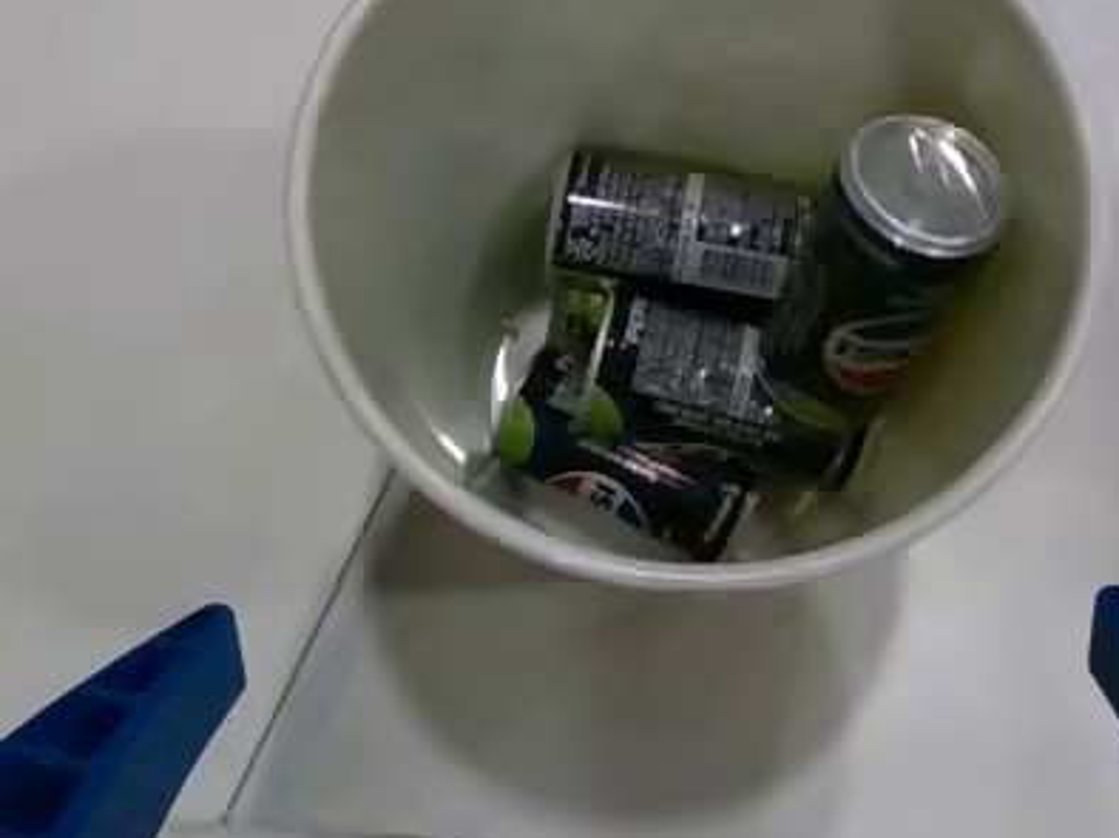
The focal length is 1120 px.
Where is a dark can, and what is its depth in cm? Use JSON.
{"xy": [640, 370], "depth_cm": 38.2}
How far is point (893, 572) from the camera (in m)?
0.472
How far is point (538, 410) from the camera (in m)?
0.391
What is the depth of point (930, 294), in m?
0.310
